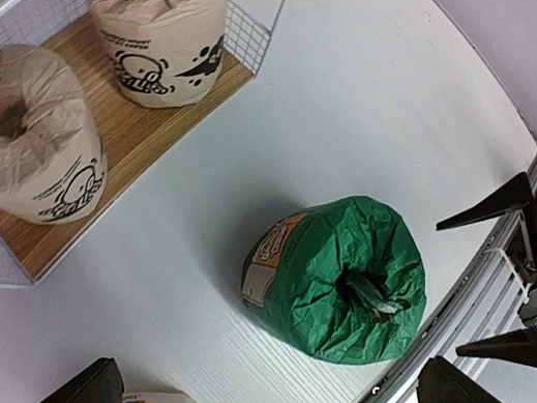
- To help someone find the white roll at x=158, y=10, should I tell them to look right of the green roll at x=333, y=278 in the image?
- No
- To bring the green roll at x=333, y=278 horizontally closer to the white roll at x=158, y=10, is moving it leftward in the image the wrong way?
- No
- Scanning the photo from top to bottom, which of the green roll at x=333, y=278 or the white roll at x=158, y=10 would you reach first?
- The white roll
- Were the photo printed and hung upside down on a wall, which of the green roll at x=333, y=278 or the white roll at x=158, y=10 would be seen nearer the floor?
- The white roll
